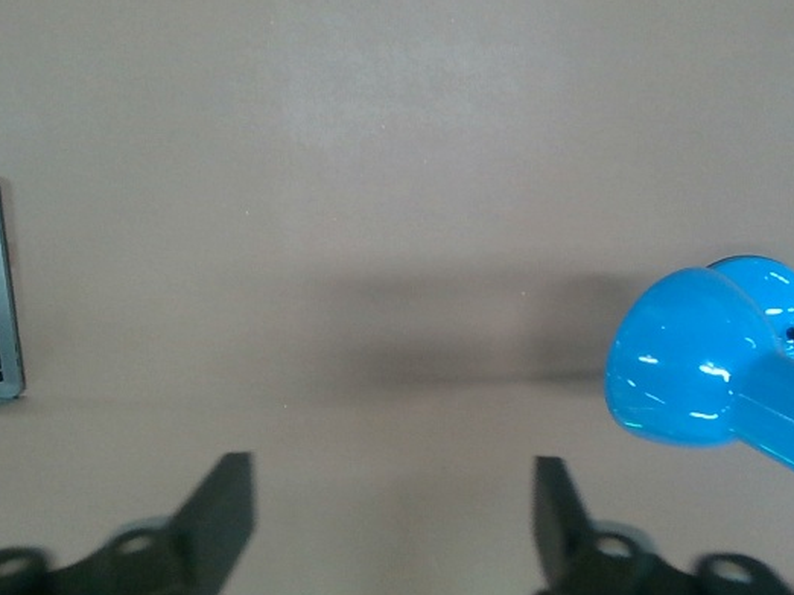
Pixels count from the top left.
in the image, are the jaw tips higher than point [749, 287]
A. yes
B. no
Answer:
B
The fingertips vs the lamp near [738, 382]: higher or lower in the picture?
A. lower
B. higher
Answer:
A
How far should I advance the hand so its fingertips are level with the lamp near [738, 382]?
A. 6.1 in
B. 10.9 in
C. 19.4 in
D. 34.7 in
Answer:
A
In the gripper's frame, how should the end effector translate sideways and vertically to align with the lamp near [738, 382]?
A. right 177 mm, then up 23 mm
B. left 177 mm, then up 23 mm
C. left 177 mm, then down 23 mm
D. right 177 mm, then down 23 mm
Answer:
D
